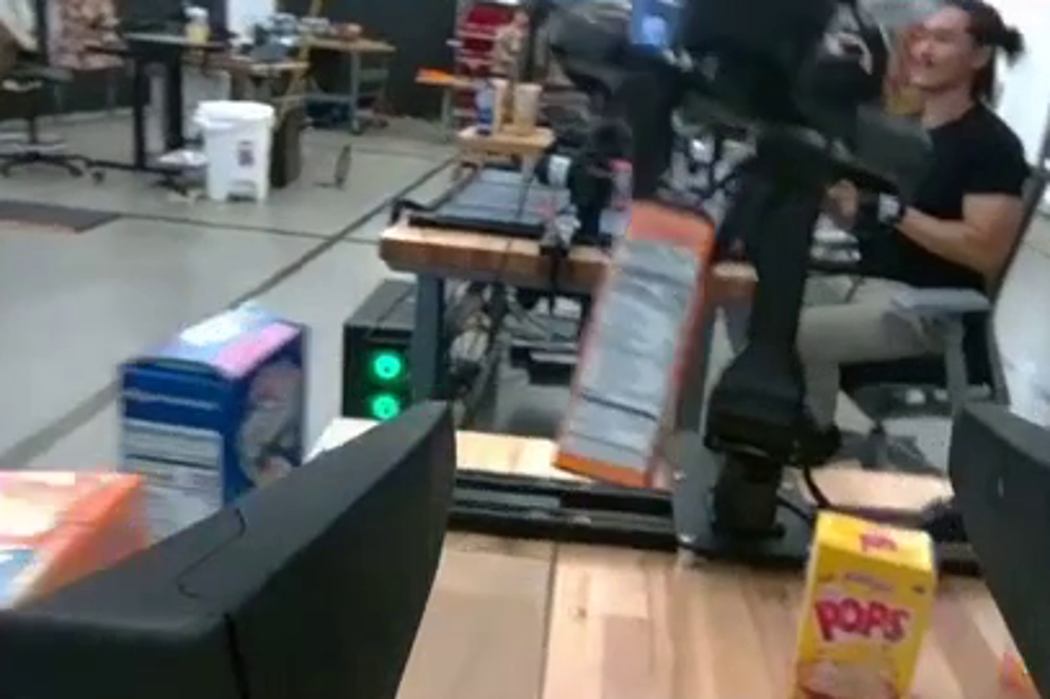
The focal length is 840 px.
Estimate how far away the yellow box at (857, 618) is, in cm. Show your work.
Actual size ≈ 7.6 cm
Edges: (804, 607), (925, 633)
Size in the image = √((925 - 804)² + (633 - 607)²) = 124 px
Distance from the camera = focal length × actual size / size in the image = 840 × 7.6 / 124 = 51.5 cm
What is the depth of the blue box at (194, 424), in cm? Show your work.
Actual size ≈ 7.5 cm
Edges: (123, 460), (303, 370)
Size in the image = √((303 - 123)² + (460 - 370)²) = 201 px
Distance from the camera = focal length × actual size / size in the image = 840 × 7.5 / 201 = 31.3 cm
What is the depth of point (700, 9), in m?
0.343
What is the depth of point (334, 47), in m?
5.721
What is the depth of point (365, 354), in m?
2.207
